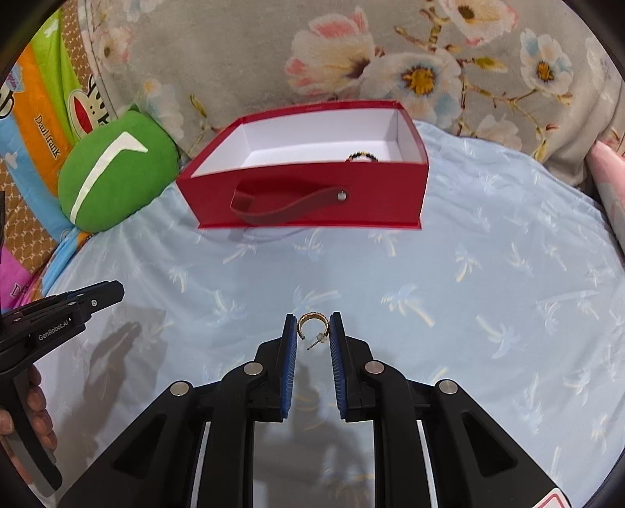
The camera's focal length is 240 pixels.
1. Which one's nearer, pixel (264, 285) or pixel (244, 86)?
The closer one is pixel (264, 285).
2. Measure how far pixel (360, 445) and pixel (244, 86) are from each other. Answer in millimeters. No need to be exact.
Around 595 millimetres.
3. Camera-to-pixel (169, 222) range (millimeters)? No need to be exact.
About 378 millimetres from the camera.
4. So how far away from us is pixel (360, 445) in this picture (millimeters)? No need to be exact.
Depth: 130 millimetres.
5. Which has the larger distance to the camera, pixel (478, 300) or pixel (397, 183)?
Looks like pixel (397, 183).
6. How far away from the viewer does pixel (491, 151) sit (millimeters)? No need to be exact.
I'd say 347 millimetres.
